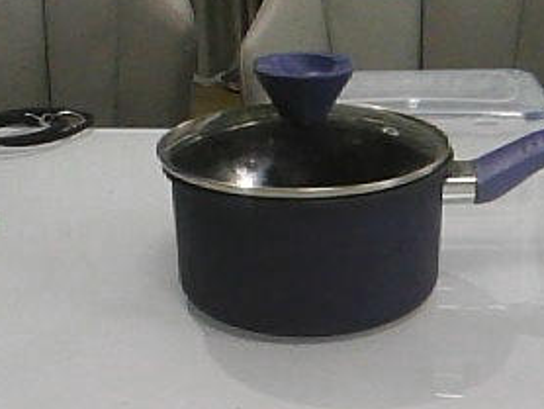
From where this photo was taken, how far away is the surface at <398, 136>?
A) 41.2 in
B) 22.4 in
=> B
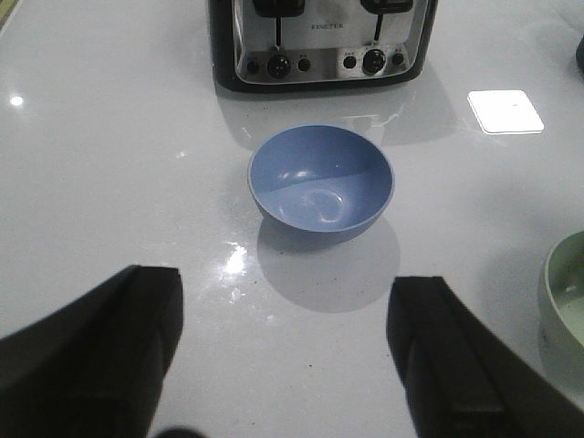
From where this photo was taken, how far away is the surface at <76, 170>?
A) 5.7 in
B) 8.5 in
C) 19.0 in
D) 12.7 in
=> C
